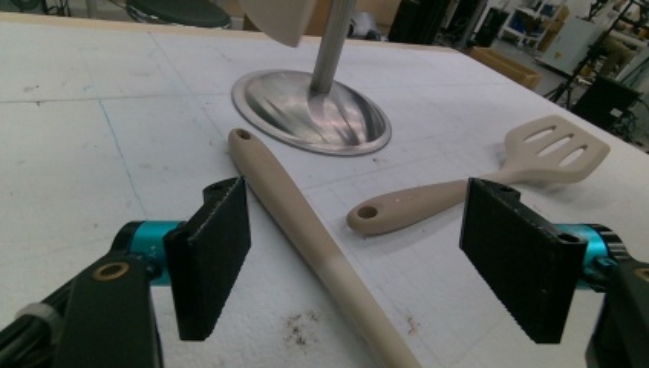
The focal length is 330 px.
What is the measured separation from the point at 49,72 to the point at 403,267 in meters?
0.278

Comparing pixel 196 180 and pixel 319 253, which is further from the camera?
pixel 196 180

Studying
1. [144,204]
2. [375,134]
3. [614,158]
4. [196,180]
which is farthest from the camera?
[614,158]

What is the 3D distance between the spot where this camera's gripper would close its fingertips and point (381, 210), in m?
0.086

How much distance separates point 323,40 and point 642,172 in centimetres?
45.4

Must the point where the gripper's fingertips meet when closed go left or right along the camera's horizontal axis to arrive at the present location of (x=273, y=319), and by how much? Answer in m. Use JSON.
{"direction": "left", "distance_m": 0.032}

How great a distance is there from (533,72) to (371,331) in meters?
2.385

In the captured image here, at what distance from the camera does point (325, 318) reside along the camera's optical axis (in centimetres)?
15.2

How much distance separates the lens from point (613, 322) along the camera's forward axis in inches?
2.41

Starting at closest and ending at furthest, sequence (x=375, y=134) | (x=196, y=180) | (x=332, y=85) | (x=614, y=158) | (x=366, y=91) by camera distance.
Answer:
(x=196, y=180), (x=375, y=134), (x=332, y=85), (x=366, y=91), (x=614, y=158)

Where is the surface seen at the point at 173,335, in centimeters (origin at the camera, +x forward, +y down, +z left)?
(12.3, 5.6, 5.6)

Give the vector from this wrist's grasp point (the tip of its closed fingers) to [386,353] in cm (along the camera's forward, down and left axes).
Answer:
(2.0, 6.1, -1.5)

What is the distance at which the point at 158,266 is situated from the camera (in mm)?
72

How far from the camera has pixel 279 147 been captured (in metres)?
0.245

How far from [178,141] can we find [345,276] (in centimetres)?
14.3

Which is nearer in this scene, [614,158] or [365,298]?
[365,298]

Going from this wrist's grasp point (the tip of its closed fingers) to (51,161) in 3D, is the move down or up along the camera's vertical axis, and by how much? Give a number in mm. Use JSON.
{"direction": "up", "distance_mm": 19}

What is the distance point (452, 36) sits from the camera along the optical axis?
3.474 meters

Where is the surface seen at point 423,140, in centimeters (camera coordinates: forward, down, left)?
(32.1, -4.2, -9.5)

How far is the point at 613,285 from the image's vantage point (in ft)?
0.206

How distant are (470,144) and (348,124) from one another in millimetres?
142

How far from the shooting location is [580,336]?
0.186 meters

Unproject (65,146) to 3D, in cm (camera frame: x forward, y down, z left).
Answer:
(18.8, -2.1, 14.8)

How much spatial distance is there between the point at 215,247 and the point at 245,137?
156mm

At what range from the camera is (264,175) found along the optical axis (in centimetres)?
19.2

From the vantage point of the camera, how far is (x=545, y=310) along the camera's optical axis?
7.0 cm

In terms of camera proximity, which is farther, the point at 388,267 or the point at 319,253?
the point at 388,267
